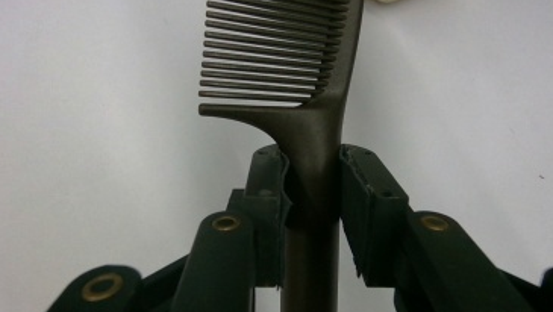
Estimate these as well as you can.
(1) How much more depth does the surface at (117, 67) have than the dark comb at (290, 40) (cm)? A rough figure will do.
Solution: 10 cm
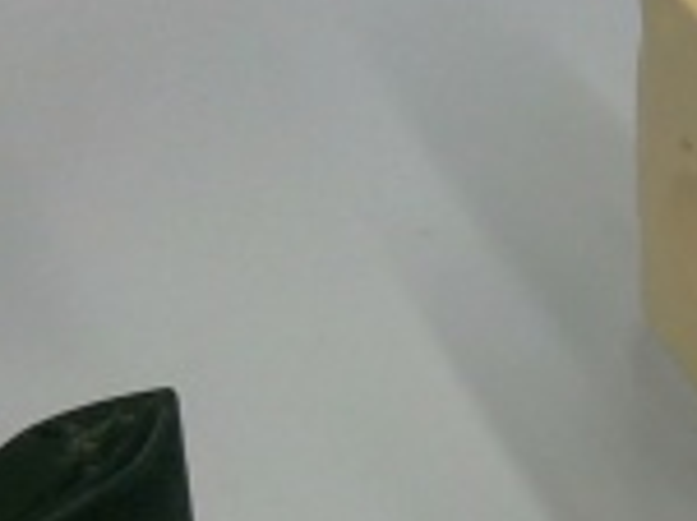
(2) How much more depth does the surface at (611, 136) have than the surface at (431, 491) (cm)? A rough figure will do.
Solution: 6 cm
